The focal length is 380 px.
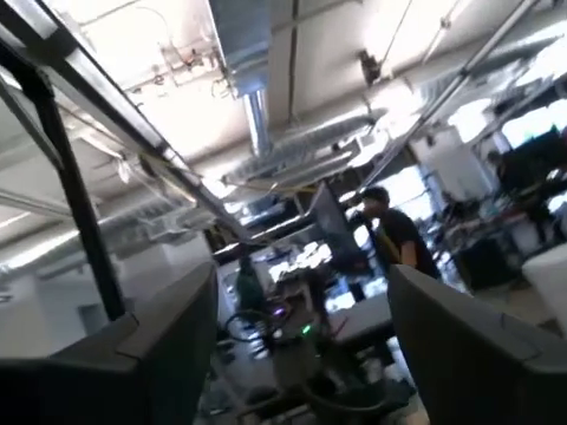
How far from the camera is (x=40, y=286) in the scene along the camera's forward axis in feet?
15.998

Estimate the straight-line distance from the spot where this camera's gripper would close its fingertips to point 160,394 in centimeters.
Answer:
5.4

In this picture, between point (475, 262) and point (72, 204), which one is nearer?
point (72, 204)

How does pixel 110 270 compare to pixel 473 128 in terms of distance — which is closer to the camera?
pixel 110 270

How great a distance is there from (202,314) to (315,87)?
15.455 feet

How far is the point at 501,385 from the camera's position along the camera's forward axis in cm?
6.3

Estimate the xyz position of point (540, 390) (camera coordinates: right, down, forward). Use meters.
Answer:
(0.037, 0.026, 0.056)

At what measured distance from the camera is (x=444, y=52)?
479.6cm

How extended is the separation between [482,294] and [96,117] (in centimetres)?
448.3

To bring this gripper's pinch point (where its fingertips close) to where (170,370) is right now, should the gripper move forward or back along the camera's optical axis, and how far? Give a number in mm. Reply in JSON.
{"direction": "back", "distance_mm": 41}

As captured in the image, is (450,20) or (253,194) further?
(253,194)

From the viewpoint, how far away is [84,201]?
77.5 cm

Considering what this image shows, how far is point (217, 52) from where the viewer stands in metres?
2.904

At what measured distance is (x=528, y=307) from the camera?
364.9cm

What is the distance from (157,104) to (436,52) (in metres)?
3.487

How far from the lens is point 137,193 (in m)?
4.821

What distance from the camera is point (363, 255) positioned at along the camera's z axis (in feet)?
4.426

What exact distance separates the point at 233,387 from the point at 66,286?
176.02 inches

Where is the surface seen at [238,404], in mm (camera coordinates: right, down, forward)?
(-154, 643, 1275)

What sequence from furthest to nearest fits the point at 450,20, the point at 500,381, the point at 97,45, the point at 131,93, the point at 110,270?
the point at 450,20
the point at 131,93
the point at 97,45
the point at 110,270
the point at 500,381

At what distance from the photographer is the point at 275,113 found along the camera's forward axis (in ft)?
15.693

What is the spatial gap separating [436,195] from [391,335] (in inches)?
178.33

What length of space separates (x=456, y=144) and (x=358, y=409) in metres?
5.561

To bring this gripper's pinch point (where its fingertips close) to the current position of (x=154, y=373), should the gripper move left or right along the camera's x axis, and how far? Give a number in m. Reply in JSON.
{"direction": "left", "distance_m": 0.028}

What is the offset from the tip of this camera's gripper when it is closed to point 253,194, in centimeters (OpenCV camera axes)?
(-45.5, -28.6, 552.1)

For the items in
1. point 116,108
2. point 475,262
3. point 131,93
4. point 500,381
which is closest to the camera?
point 500,381

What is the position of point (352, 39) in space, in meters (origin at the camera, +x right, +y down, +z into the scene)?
(0.682, -1.722, 3.848)
